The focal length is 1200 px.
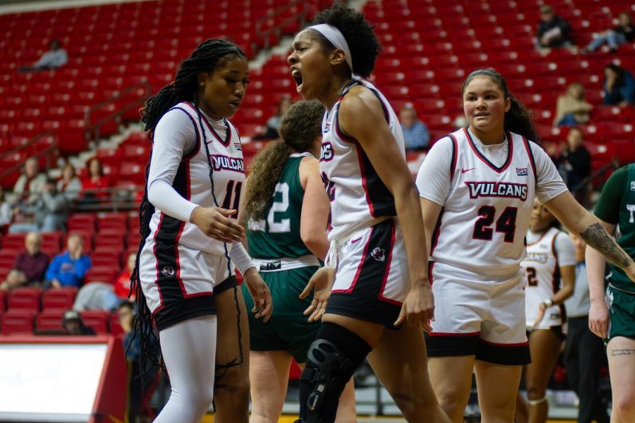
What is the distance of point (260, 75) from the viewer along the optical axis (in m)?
21.8

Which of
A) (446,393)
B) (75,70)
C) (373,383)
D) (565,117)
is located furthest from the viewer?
(75,70)

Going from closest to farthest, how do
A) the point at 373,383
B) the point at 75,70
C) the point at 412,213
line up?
1. the point at 412,213
2. the point at 373,383
3. the point at 75,70

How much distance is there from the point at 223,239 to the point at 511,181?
1.42 meters

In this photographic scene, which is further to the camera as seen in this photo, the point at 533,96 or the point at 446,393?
the point at 533,96

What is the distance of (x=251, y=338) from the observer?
5633mm

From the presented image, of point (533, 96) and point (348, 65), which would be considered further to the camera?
point (533, 96)

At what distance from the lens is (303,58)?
4.45 meters

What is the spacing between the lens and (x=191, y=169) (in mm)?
4786

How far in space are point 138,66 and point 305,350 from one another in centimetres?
1839

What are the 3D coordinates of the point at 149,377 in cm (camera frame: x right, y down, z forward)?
(-79, 77, 563)

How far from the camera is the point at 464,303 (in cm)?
503

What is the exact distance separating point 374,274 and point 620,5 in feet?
55.8

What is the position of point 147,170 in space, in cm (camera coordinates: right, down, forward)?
(-68, -17, 482)

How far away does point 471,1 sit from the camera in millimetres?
22262

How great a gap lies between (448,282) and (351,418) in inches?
37.9

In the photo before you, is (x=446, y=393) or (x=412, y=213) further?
(x=446, y=393)

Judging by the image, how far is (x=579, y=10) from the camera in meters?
20.3

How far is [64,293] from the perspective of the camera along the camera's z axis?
15484 millimetres

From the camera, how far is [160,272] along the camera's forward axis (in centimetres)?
471

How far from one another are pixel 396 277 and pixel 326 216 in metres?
1.31

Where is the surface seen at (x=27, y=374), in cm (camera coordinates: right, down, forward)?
(-298, 168, 1239)

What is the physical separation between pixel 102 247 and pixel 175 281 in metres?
12.4
